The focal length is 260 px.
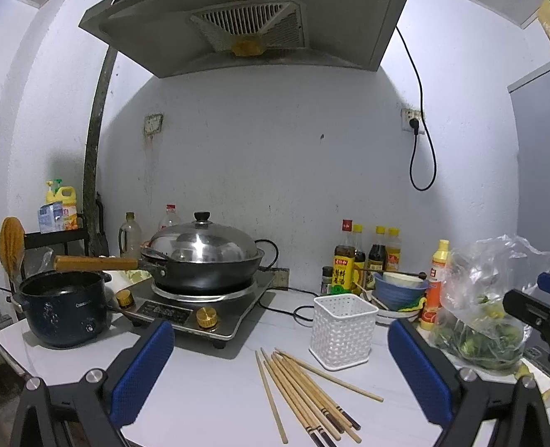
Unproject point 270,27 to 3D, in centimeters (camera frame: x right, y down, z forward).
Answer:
(-1.9, -62.0, 62.4)

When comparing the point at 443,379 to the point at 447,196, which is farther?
the point at 447,196

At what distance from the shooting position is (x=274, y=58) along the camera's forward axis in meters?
0.826

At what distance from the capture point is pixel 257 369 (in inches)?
16.17

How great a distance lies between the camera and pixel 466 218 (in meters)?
0.751

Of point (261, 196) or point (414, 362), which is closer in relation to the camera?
point (414, 362)

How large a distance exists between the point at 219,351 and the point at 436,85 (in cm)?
112.9

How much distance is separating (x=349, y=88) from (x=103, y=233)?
1201 mm

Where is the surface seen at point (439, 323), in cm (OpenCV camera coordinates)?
(38.0, 22.3, 46.4)

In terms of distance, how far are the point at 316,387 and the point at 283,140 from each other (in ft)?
2.480

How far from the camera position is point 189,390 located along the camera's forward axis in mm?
330

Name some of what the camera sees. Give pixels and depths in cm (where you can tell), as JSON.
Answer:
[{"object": "black cable", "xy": [304, 312]}, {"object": "white perforated utensil basket", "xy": [343, 330], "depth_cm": 39.6}, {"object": "white counter", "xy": [216, 403], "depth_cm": 30.9}, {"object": "dark pot", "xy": [63, 308]}, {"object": "lidded wok", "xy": [204, 257], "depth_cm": 53.4}]

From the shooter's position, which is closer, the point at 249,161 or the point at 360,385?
the point at 360,385

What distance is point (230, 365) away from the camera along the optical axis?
41.7 cm

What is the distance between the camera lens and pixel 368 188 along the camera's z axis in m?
0.817

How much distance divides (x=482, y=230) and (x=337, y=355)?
0.797 meters

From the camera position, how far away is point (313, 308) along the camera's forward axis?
0.714m

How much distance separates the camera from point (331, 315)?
40.3cm
